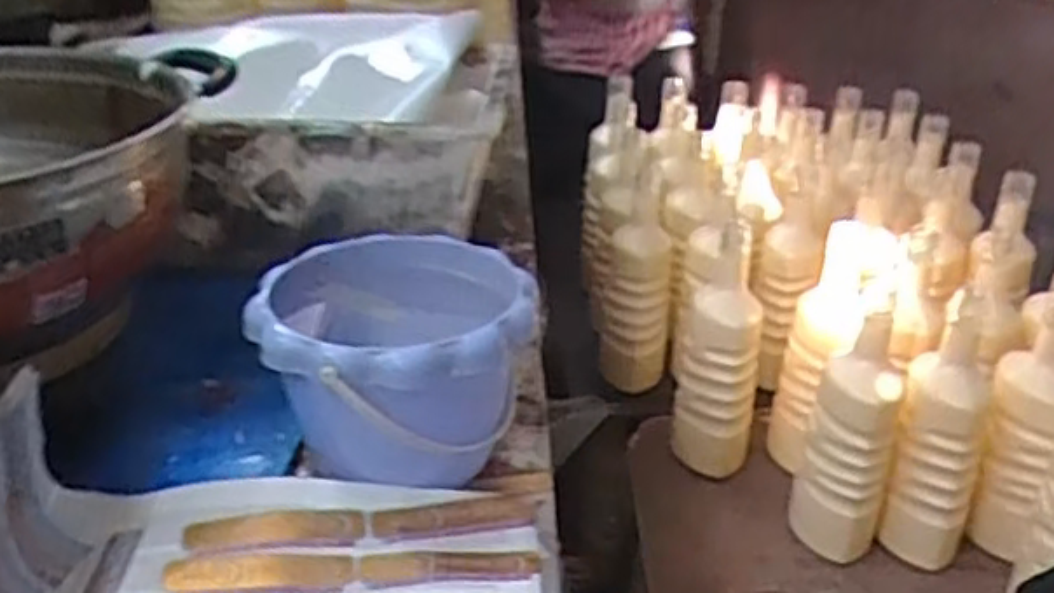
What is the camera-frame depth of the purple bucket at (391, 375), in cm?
62.1
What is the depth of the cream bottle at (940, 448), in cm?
97.8
